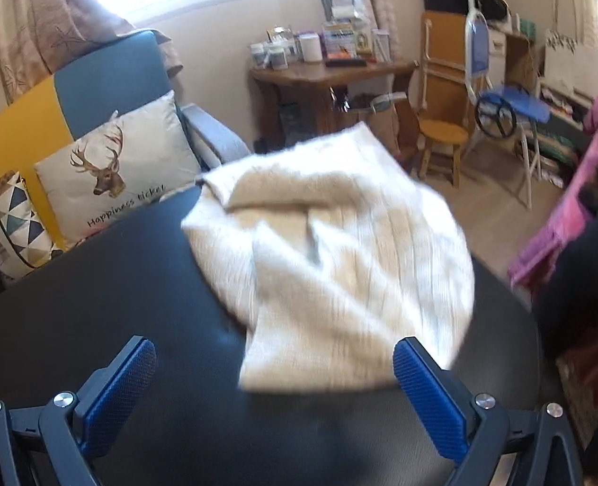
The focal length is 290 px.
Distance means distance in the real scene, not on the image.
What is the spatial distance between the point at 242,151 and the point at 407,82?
809 mm

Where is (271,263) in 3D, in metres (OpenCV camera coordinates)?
(-0.024, 0.017, 0.250)

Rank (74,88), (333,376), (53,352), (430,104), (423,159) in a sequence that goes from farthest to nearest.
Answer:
(430,104) → (423,159) → (74,88) → (53,352) → (333,376)

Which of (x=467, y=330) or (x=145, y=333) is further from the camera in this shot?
(x=145, y=333)

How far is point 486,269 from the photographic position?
283 mm

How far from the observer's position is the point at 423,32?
1351mm

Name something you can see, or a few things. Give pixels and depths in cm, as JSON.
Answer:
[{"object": "black worktop", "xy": [91, 323], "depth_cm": 29.8}, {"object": "cream sweater", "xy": [337, 261], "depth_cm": 24.8}]

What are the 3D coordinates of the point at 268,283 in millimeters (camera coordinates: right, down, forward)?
(-26, 34, 245)

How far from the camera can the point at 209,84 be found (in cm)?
107.6

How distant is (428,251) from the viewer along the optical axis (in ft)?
0.836

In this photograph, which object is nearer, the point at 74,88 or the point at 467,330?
the point at 467,330

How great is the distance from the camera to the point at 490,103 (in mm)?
892

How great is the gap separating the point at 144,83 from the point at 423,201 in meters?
0.903

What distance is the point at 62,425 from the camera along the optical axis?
0.045 meters

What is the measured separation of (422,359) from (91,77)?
3.529ft

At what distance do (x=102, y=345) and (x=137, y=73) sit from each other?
2.834 feet

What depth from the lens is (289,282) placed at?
237mm

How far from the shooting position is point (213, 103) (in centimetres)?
113.6
